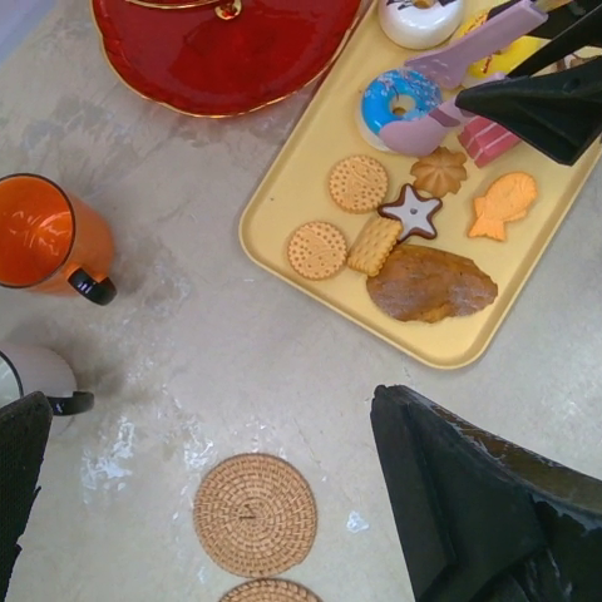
From the camera's own point of view, is the orange mug toward its right or left?
1) right
2) left
Answer:
2
Which side of the orange mug is its far side from the gripper, right or left, as the camera sees it?
1) right
2) left
Answer:
2
